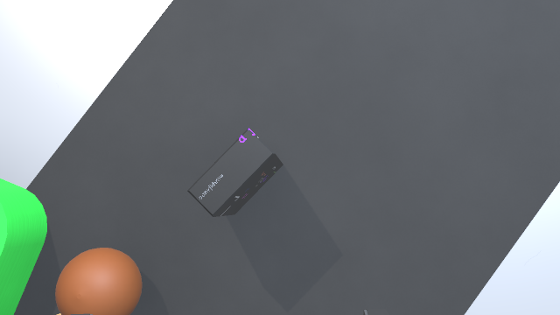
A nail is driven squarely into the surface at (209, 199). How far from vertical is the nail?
0 deg
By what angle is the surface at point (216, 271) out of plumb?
90 deg
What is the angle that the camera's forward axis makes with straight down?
8 deg
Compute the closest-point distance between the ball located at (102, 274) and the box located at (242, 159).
2.2 in
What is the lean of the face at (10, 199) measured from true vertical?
0 deg
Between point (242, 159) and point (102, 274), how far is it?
3.7 in
